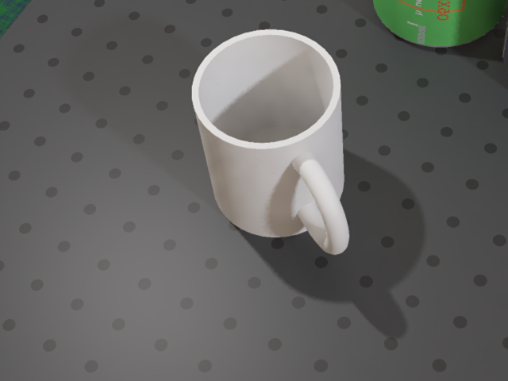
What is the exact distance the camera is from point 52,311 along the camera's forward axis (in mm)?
523

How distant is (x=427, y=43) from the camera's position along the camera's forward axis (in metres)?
0.581

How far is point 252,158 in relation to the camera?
475mm

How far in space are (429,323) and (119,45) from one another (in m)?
0.237

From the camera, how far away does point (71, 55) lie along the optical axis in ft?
1.993

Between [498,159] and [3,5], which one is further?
[3,5]

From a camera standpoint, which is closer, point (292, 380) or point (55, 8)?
point (292, 380)

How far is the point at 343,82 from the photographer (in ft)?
1.903

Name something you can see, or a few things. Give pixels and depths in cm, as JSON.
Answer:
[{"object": "mug", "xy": [271, 108], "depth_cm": 55.0}]

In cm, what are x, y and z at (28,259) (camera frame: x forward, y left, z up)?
(54.0, 11.2, -3.4)

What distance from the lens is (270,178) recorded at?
488mm

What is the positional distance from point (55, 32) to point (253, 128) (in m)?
0.139

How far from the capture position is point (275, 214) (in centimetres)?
51.5

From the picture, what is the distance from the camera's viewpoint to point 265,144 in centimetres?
46.9

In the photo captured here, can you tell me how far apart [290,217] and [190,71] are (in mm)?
121

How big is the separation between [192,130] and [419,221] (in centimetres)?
13.0

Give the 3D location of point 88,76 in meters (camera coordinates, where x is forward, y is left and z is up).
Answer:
(0.598, 0.091, 0.063)

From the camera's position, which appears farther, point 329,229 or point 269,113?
point 269,113
